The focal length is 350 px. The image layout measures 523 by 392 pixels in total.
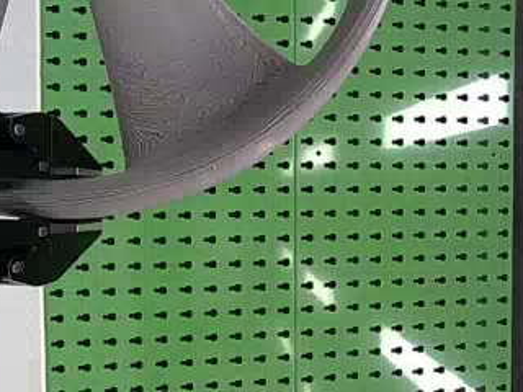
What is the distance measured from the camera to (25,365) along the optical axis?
0.586 m

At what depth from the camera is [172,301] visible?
2.272 ft

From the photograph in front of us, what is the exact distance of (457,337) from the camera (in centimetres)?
78.8

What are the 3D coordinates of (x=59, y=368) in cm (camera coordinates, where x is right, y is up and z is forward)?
(-39.7, -33.9, 66.4)

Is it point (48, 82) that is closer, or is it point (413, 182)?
point (48, 82)

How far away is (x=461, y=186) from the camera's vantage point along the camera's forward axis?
793 millimetres

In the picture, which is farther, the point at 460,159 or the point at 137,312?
the point at 460,159

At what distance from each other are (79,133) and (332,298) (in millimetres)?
607

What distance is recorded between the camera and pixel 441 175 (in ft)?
2.558

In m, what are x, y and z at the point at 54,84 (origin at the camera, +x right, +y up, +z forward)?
(-0.398, 0.216, 0.656)

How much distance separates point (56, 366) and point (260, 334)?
0.407 m

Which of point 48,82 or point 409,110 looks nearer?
point 48,82

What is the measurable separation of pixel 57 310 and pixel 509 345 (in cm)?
96.5

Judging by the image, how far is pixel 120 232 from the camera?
0.676 m

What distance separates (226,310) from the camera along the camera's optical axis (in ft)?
2.328

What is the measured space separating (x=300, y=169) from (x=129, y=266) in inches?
15.47

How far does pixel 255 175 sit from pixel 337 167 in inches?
6.77

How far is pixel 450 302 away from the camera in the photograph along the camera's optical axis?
787 millimetres

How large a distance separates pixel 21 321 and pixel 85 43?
20.55 inches

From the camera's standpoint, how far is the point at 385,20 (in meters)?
0.755

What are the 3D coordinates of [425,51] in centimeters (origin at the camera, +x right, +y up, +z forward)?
(34.9, 30.9, 76.9)
